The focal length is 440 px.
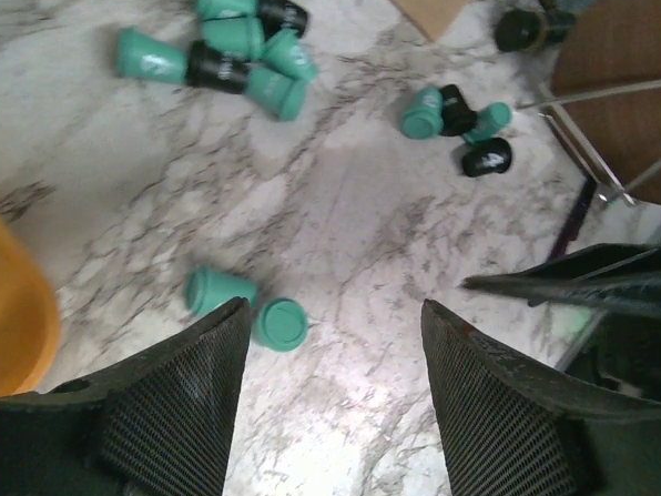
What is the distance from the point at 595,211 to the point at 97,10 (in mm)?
523

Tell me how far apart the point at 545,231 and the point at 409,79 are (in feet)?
0.705

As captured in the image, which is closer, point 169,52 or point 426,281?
point 169,52

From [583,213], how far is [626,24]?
0.631ft

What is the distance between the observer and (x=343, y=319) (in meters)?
0.355

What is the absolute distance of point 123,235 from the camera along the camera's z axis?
0.999 ft

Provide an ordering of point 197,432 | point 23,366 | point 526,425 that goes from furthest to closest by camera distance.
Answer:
1. point 23,366
2. point 197,432
3. point 526,425

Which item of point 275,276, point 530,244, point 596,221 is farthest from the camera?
point 596,221

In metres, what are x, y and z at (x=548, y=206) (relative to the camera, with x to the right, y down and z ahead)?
(0.238, -0.045, 0.468)

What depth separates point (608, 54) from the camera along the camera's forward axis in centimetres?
39.6

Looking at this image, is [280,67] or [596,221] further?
[596,221]

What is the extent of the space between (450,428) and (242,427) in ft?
0.784

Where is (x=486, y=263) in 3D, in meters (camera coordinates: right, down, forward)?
(0.152, 0.015, 0.421)

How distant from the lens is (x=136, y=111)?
12.73 inches

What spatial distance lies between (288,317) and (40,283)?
5.70 inches

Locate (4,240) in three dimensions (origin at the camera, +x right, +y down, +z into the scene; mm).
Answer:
(-165, -4, 222)

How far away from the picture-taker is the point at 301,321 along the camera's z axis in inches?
11.92

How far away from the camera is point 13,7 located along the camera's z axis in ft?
1.003

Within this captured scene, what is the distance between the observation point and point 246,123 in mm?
354

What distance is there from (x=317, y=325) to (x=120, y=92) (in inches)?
9.00

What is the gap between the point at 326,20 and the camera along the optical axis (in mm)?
402

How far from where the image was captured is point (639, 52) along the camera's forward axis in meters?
0.377

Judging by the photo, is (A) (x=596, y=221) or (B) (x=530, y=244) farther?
(A) (x=596, y=221)
